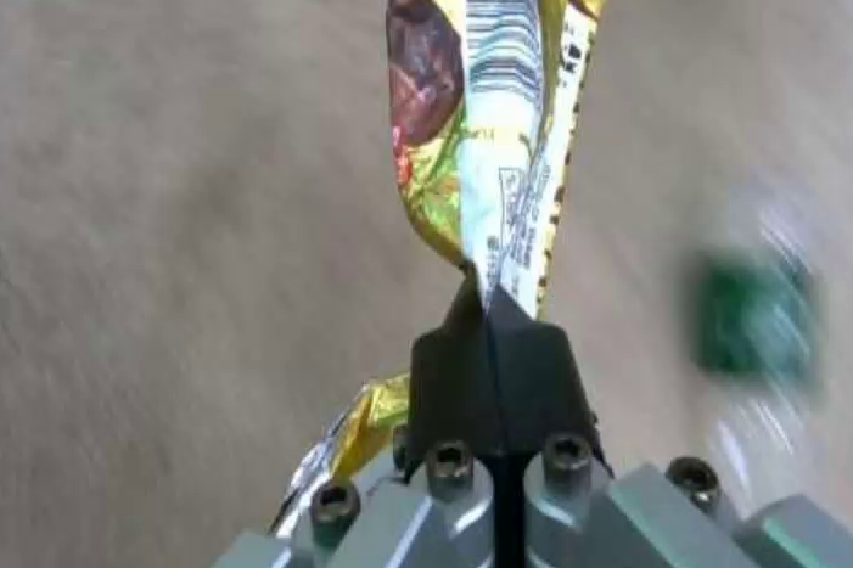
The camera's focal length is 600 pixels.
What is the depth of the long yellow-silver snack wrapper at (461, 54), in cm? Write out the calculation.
Real size ≈ 5.4 cm
Endpoints: (387, 38), (582, 81)
Size in the image = √((582 − 387)² + (81 − 38)²) = 200 px
Distance = focal length × real size ÷ size in the image = 600 × 5.4 ÷ 200 = 16.2 cm
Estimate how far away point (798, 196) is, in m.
0.487
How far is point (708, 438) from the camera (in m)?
0.384
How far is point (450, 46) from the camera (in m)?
0.144
